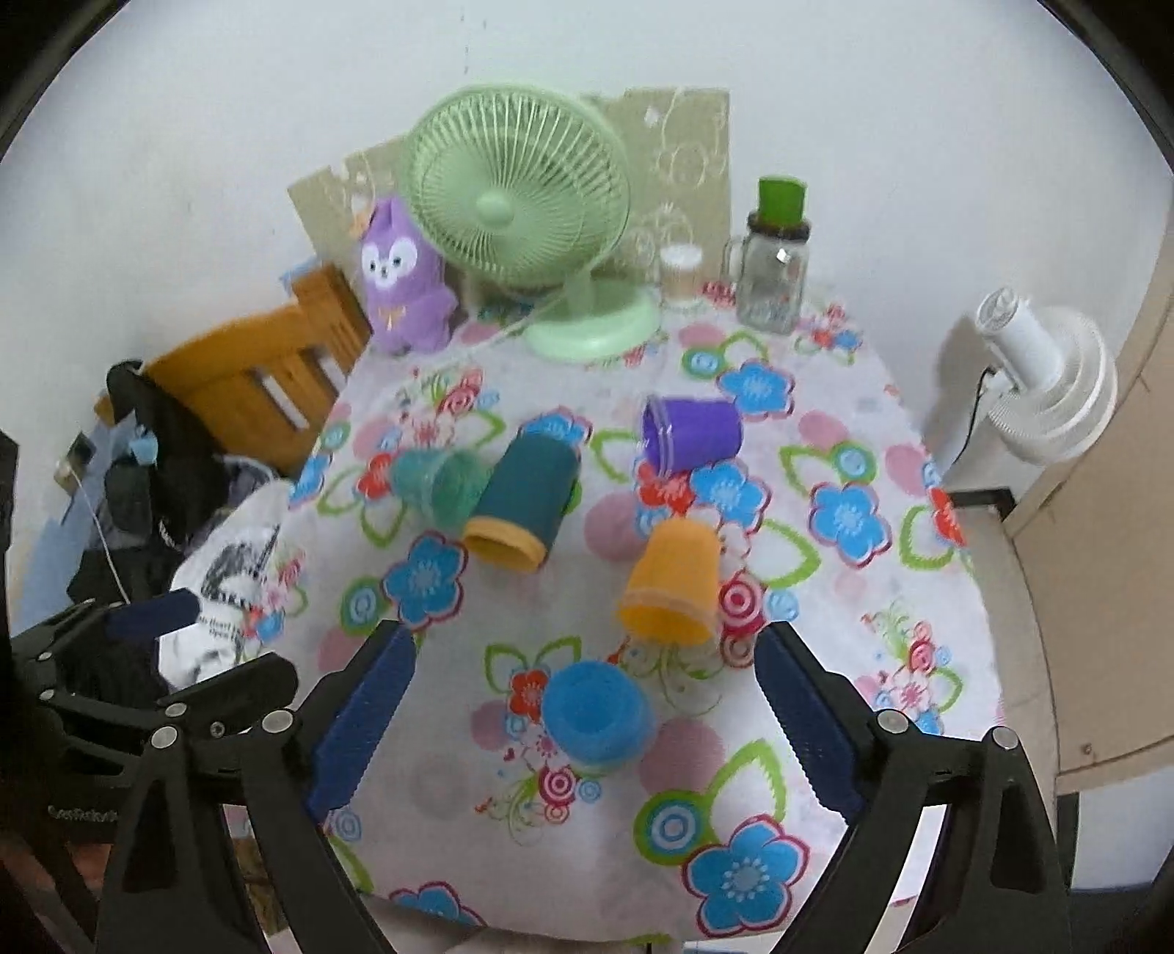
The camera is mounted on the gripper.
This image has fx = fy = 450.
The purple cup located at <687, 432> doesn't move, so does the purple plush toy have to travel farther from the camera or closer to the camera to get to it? Closer
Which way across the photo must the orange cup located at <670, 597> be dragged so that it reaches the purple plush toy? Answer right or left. Left
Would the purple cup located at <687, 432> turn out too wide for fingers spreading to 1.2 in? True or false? True
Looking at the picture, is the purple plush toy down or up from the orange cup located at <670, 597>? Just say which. Up
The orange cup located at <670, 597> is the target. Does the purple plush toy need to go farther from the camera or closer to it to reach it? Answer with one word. Closer
